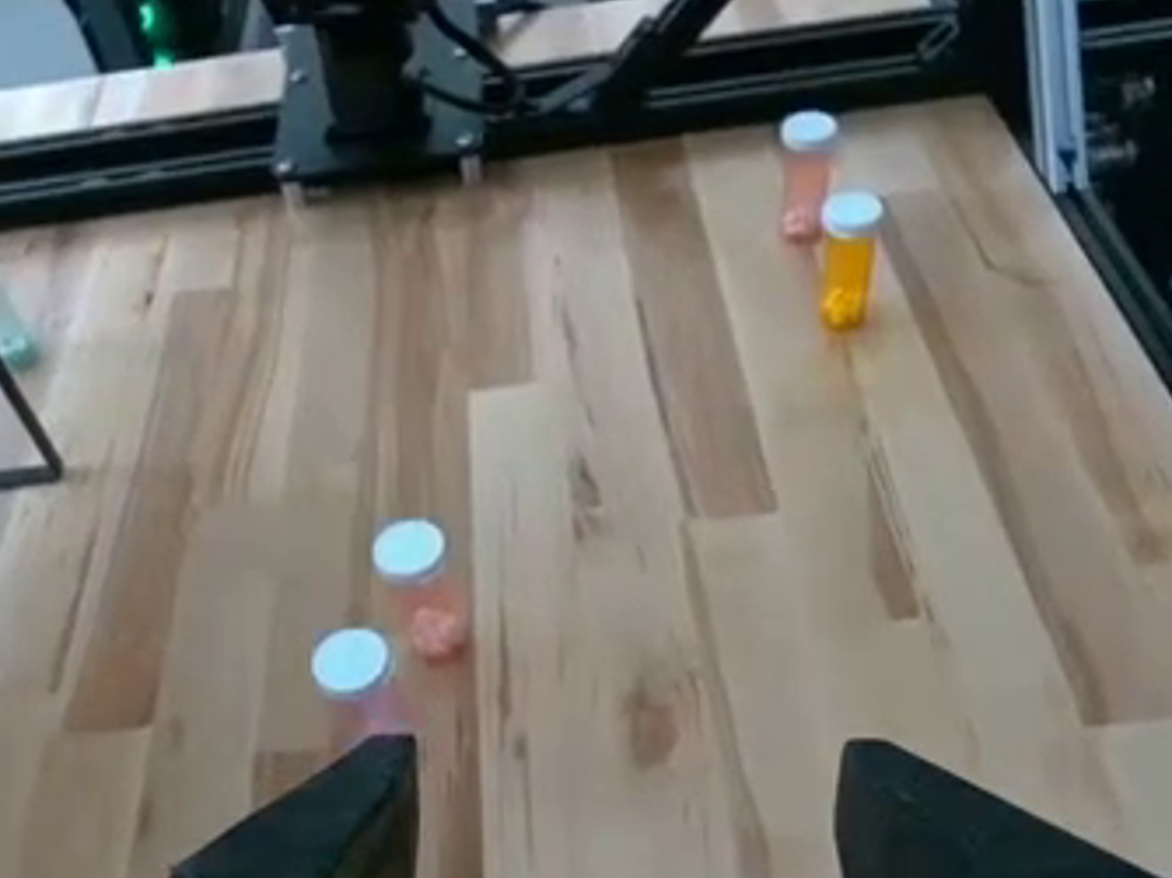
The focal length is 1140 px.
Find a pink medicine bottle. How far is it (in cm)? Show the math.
Location: (806, 131)
Opposite edges: (809, 113), (809, 239)
Span in pixels = 239 − 113 = 126 px
True span ≈ 6.2 cm
Distance = focal length × true span ÷ span in pixels = 1140 × 6.2 ÷ 126 = 56.1 cm
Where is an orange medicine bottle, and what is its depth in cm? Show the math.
Location: (855, 208)
Opposite edges: (849, 327), (854, 194)
Span in pixels = √((854 − 849)² + (327 − 194)²) = 133 px
True span ≈ 6.4 cm
Distance = focal length × true span ÷ span in pixels = 1140 × 6.4 ÷ 133 = 54.9 cm
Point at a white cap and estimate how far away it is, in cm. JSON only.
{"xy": [355, 652], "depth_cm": 38.7}
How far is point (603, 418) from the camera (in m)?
0.536
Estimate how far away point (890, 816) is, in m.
0.093
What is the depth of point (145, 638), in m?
0.483
